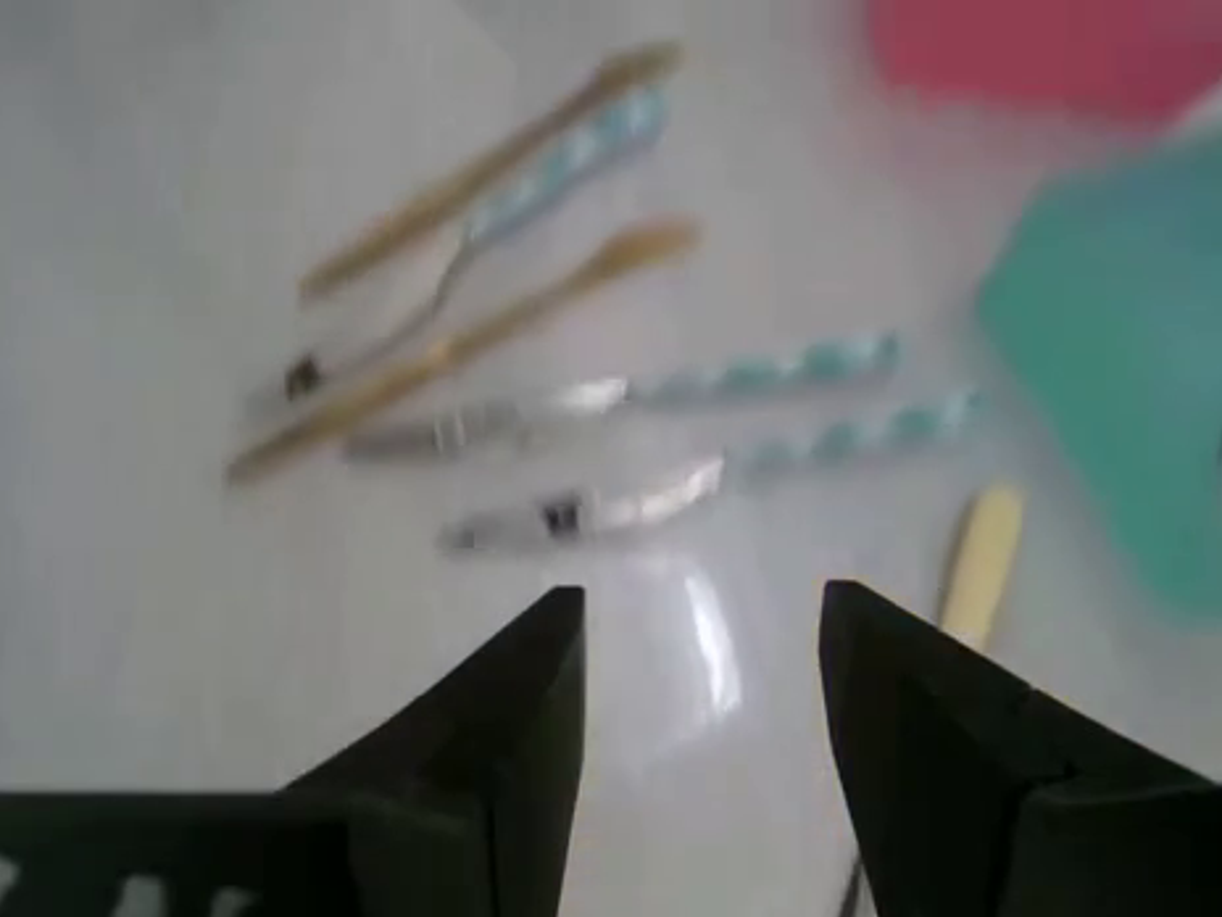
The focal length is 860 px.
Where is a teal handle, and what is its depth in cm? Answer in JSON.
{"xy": [628, 122], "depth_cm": 39.9}
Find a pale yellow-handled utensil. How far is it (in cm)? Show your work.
Position in the image: (643, 246)
Opposite edges: (230, 464), (690, 223)
Size in the image = sqrt((690 - 230)^2 + (464 - 223)^2) = 519 px
Real size: about 22.0 cm
Depth = focal length * real size / size in the image = 860 * 22.0 / 519 = 36.5 cm
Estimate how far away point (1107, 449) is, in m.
0.377
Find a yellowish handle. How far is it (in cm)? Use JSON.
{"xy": [988, 541], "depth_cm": 35.2}
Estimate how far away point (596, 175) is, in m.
0.389
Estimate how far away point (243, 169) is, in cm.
36.8
